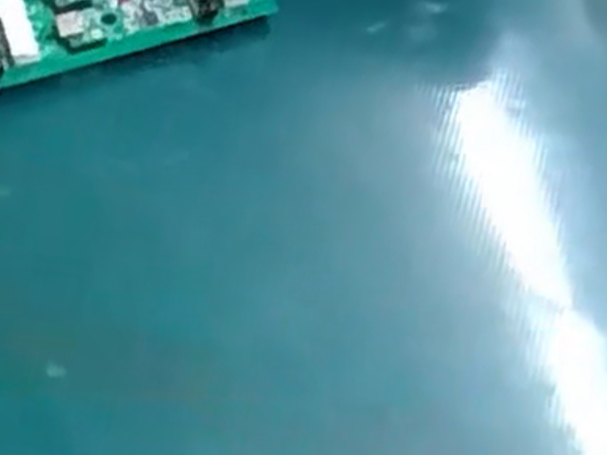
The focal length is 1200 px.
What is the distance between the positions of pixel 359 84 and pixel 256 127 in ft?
0.114

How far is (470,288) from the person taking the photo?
0.316 metres

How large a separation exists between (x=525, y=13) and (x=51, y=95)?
0.500 ft

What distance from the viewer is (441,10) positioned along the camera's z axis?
0.373 metres

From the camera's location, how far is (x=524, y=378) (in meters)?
0.303

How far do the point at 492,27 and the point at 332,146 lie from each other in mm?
78

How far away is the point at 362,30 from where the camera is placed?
35.6 centimetres

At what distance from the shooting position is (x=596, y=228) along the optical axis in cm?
42.2

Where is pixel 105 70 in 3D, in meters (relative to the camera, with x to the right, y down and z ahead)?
(-0.058, -0.046, 0.347)

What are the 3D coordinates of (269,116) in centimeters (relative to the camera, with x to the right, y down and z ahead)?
(-1.0, -3.2, 34.2)

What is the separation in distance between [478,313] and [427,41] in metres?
0.099

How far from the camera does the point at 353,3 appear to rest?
1.187 ft

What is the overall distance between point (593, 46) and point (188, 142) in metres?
0.145

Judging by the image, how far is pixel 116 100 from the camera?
34.5 cm

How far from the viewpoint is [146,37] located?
0.346 m

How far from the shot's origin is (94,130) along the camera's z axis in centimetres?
33.8

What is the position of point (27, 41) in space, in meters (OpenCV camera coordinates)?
(-0.079, -0.053, 0.340)

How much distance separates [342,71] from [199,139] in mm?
48
